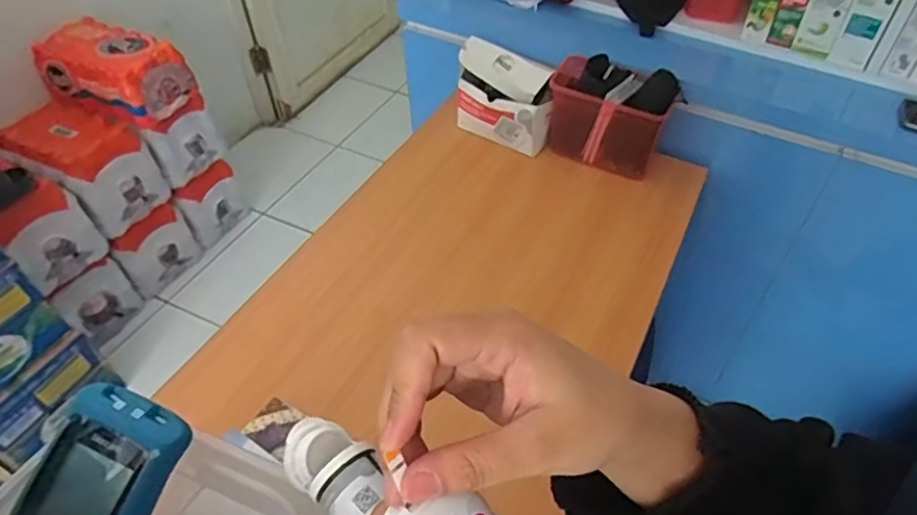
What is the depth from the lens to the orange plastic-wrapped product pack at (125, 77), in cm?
153.9
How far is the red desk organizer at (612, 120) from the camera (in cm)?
100.0
